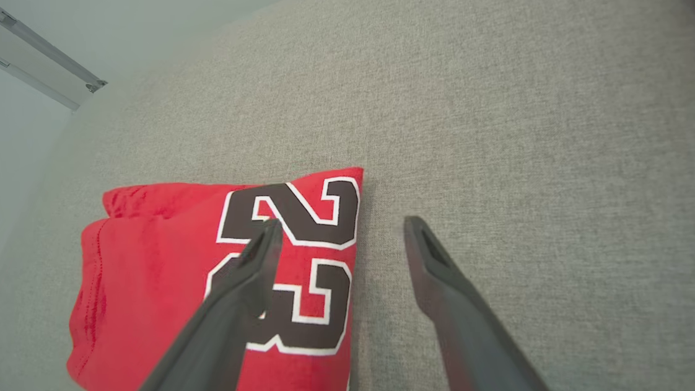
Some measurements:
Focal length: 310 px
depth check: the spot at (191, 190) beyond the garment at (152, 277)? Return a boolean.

true

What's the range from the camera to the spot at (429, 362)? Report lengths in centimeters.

13.8 centimeters

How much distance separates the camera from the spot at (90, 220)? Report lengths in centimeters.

30.1 centimeters

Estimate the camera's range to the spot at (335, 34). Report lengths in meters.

0.259 meters

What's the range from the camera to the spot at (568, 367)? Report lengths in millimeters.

119 millimeters

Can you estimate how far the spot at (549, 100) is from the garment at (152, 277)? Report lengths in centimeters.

24.8 centimeters

